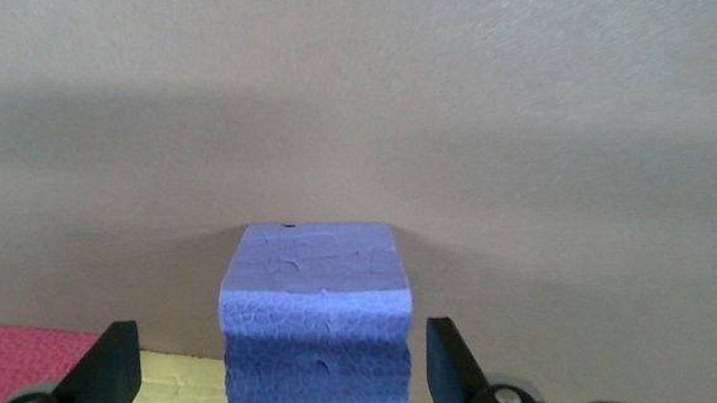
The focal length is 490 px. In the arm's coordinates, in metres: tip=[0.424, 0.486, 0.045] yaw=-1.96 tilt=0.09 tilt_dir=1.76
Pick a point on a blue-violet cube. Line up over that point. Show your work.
Blue-violet cube: at (316, 327)
Going straight down, the gripper lands at: (283, 325)
Error right in the image ≈ 0.011 m
Error up in the image ≈ 0.009 m
Image right, in the arm's axes = (cos(yaw), sin(yaw)) = (cos(-1.96), sin(-1.96)) = (-0.379, -0.925)
Image up, in the arm's axes = (-sin(yaw), cos(yaw)) = (0.925, -0.379)
Move = error right × image right + error up × image up = 0.011 × (-0.379, -0.925) + 0.009 × (0.925, -0.379) = (0.004, -0.014) m
Goal = tip + move = (0.424, 0.486) + (0.004, -0.014) = (0.428, 0.472) m
Distance to move = √(0.004² + (-0.014)²) = 0.015 m
Lined up already (within 0.02 m)? 0.015 < 0.02, so yes
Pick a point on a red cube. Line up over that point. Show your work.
Red cube: at (4, 365)
Going straight down, the gripper lands at: (283, 325)
Error right in the image ≈ -0.122 m
Error up in the image ≈ -0.036 m
Image right, in the arm's axes = (cos(yaw), sin(yaw)) = (cos(-1.96), sin(-1.96)) = (-0.379, -0.925)
Image up, in the arm's axes = (-sin(yaw), cos(yaw)) = (0.925, -0.379)
Move = error right × image right + error up × image up = -0.122 × (-0.379, -0.925) + (-0.036) × (0.925, -0.379) = (0.013, 0.126) m
Goal = tip + move = (0.424, 0.486) + (0.013, 0.126) = (0.437, 0.612) m
Distance to move = √(0.013² + 0.126²) = 0.127 m
Lined up already (within 0.02 m)? 0.127 ≥ 0.02, so no
